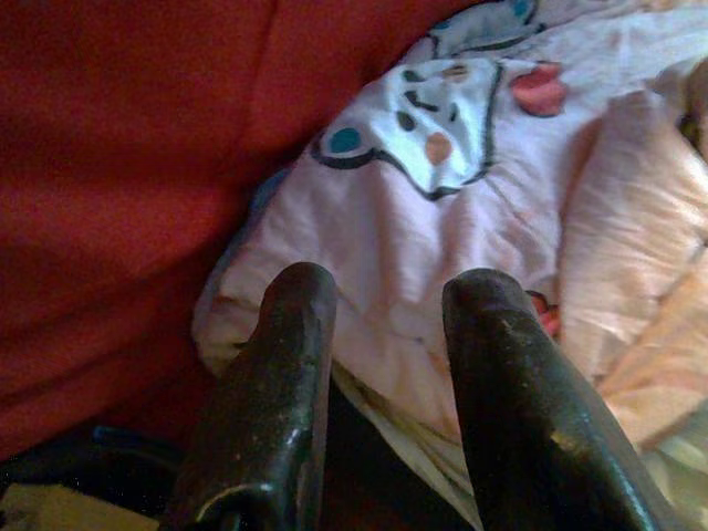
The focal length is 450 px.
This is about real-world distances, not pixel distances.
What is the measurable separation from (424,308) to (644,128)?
8.60 inches

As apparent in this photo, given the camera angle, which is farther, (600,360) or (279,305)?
(600,360)

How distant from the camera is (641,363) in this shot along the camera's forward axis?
239 millimetres

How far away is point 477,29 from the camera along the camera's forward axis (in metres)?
0.56

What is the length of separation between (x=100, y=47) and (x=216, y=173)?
0.457 ft

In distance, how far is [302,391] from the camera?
61 mm

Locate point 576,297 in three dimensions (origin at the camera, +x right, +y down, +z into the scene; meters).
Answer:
(0.130, 0.019, 0.261)

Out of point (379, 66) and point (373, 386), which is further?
point (379, 66)

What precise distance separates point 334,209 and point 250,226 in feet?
0.26

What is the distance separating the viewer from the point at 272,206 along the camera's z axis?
1.115 feet

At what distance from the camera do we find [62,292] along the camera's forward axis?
0.817 ft

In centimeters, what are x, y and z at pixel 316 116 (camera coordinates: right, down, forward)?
(-3.2, -11.8, 35.1)

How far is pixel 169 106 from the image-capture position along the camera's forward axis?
209 millimetres

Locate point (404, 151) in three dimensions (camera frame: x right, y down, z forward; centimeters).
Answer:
(3.6, -8.7, 33.9)

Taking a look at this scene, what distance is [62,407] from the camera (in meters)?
0.33

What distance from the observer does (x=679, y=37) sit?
0.52 meters

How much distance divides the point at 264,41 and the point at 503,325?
0.683ft

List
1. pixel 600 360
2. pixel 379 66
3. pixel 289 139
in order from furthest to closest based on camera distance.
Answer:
1. pixel 379 66
2. pixel 289 139
3. pixel 600 360

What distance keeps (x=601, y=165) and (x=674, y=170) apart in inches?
1.78

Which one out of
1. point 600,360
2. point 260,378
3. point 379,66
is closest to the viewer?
point 260,378

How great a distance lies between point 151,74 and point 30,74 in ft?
0.15

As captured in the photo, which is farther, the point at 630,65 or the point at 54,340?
the point at 630,65

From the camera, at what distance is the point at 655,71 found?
45.1 cm
